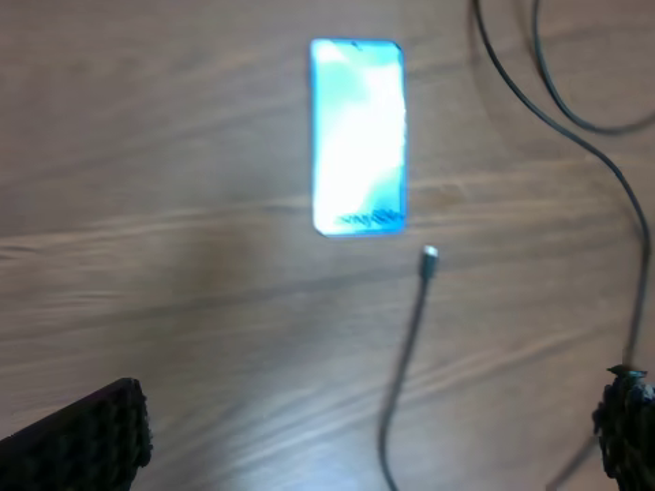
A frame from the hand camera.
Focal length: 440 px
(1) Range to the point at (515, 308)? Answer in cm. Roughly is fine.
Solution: Depth: 40 cm.
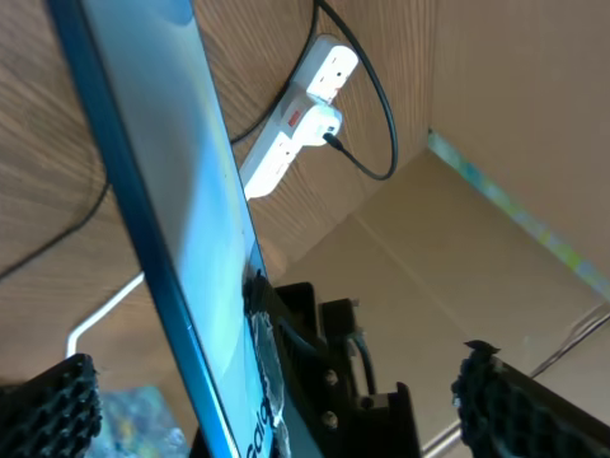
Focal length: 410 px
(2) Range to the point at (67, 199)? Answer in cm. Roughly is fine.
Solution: Depth: 36 cm.
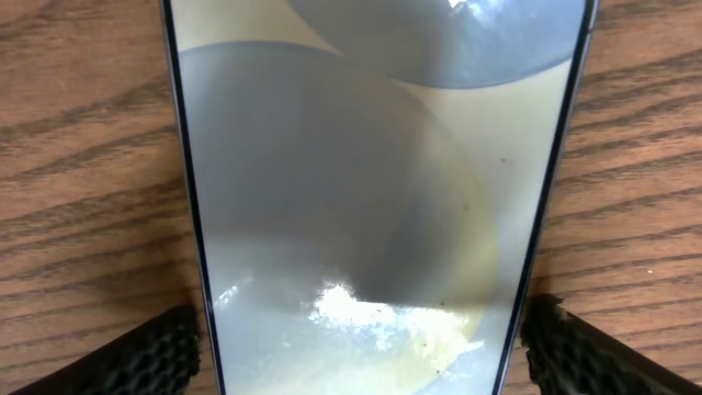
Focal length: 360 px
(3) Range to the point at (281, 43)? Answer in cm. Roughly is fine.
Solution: Depth: 6 cm.
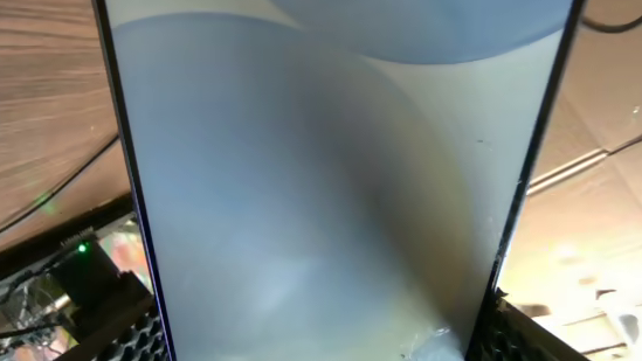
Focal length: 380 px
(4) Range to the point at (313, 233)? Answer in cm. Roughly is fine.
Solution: Depth: 8 cm.
